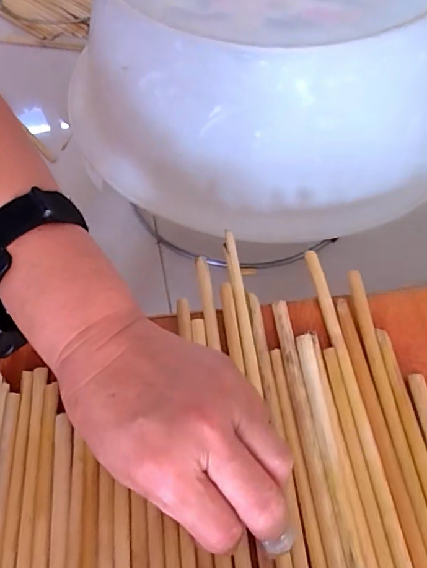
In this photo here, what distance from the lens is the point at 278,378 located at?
11.55 inches

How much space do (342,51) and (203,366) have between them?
25.0cm

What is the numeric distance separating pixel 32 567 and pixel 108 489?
54 millimetres

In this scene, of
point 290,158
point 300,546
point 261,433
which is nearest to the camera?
point 261,433

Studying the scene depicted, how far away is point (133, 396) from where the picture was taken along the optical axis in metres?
0.21

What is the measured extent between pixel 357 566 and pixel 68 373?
0.18 metres

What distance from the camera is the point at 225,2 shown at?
13.79 inches

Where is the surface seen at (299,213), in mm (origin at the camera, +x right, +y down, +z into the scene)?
(79, -67, 421)

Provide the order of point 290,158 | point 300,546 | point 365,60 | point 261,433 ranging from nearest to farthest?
point 261,433 → point 300,546 → point 365,60 → point 290,158

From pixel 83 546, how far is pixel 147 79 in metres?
0.34

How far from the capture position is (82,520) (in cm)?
26.0

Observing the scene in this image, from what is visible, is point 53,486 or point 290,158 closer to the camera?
point 53,486

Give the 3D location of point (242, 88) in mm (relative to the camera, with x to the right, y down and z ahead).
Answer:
(22, -151, 338)

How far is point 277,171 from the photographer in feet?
1.29

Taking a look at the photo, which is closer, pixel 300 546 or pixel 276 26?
pixel 300 546

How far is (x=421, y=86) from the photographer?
0.36 meters

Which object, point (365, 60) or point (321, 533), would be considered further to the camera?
point (365, 60)

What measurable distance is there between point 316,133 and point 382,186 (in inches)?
3.56

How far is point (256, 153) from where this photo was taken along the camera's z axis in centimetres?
38.3

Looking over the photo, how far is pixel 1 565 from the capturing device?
252 mm

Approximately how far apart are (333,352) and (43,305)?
0.18 m

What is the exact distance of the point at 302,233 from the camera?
43.0 cm

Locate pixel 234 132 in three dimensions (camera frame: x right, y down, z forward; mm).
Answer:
(17, -128, 372)
